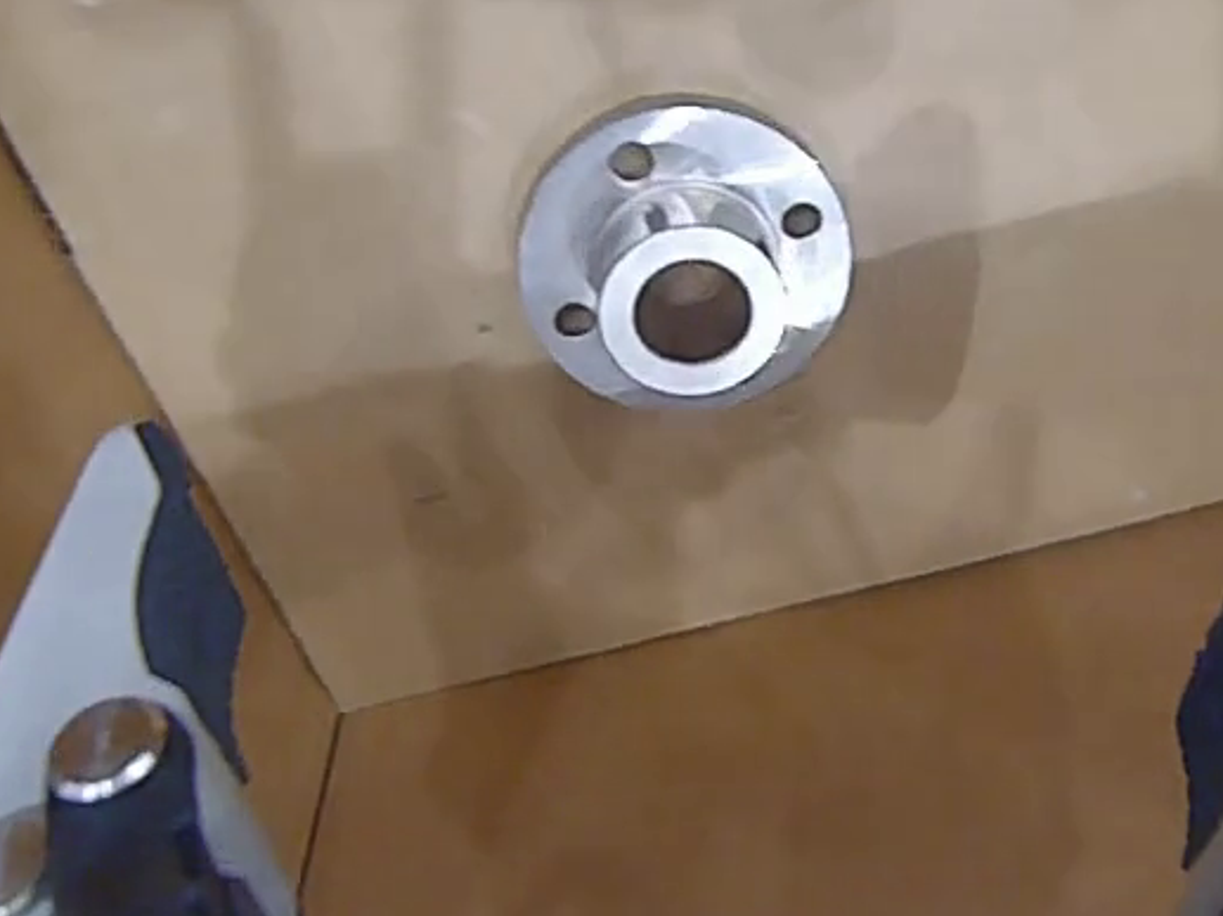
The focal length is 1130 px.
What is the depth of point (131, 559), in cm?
9.6
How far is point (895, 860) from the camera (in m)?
0.188
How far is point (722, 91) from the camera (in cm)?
18.1
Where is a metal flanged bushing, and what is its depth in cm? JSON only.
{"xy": [680, 249], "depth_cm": 17.1}
